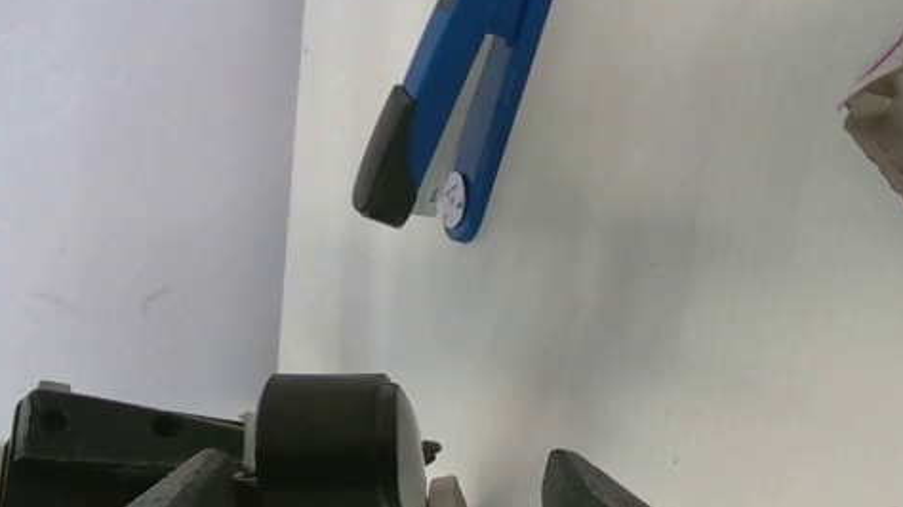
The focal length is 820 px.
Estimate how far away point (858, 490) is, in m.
0.210
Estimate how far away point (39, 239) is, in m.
0.777
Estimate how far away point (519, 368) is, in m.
0.374
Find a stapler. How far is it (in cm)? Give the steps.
Position in the image: (439, 141)
Endpoints: (415, 55), (522, 90)
Span in the image = sqrt((522 - 415)^2 + (90 - 55)^2) = 113 px
Physical span ≈ 5.1 cm
Depth = focal length * physical span / span in the image = 820 * 5.1 / 113 = 37.0 cm
